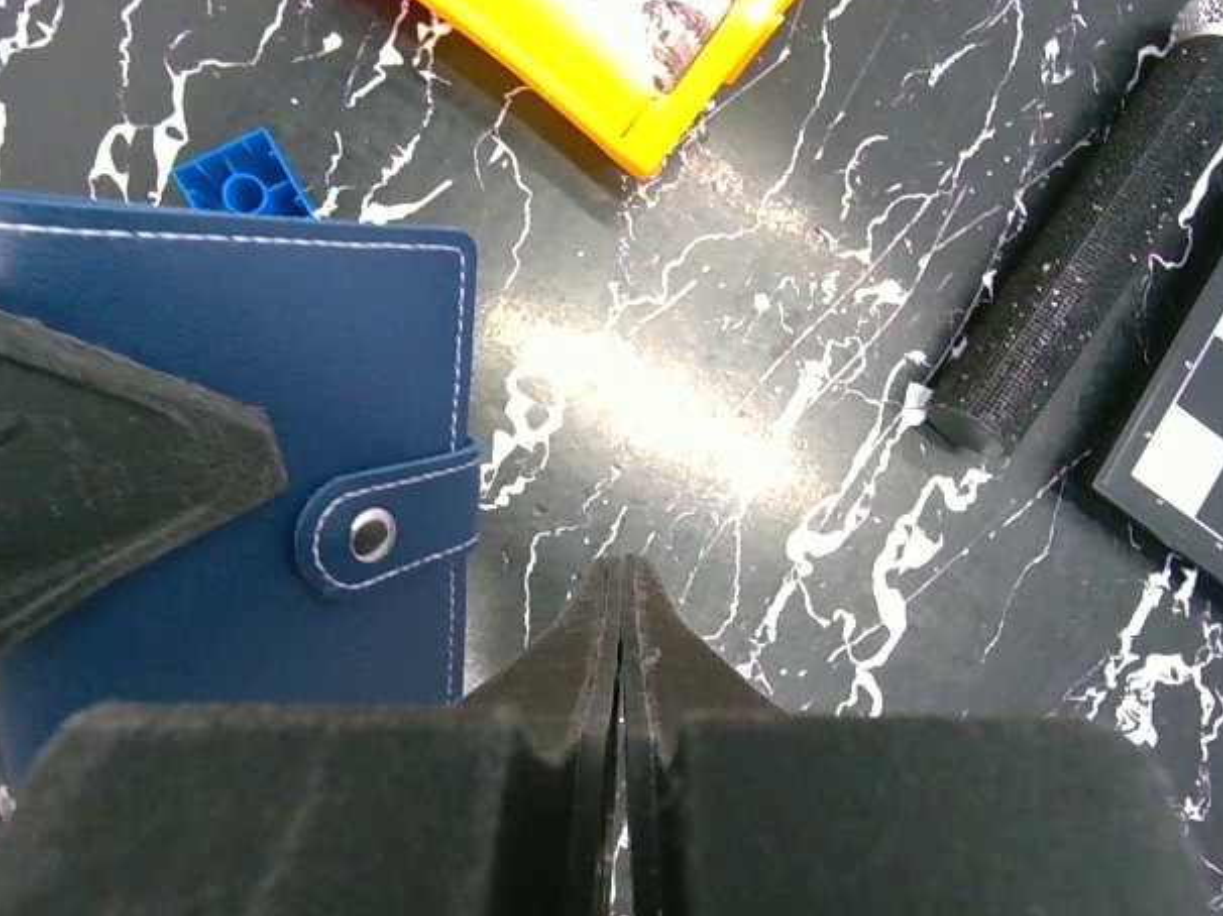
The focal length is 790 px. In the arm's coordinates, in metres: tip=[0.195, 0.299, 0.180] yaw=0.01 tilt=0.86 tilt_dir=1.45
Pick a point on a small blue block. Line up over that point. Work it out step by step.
Small blue block: at (241, 178)
Where the gripper would land: (563, 520)
Gap right in the picture: about -0.106 m
Gap up in the picture: about 0.111 m
Picture right, in the arm's axes = (cos(yaw), sin(yaw)) = (cos(0.01), sin(0.01)) = (1.000, 0.010)
Picture up, in the arm's axes = (-sin(yaw), cos(yaw)) = (-0.010, 1.000)
Move = gap right * picture right + gap up * picture up = -0.106 * (1.000, 0.010) + 0.111 * (-0.010, 1.000) = (-0.107, 0.110) m
New position = tip + move = (0.195, 0.299) + (-0.107, 0.110) = (0.088, 0.409) m
Distance to move = sqrt((-0.107)^2 + 0.110^2) = 0.153 m
Lined up already (within 0.02 m)? 0.153 >= 0.02, so no
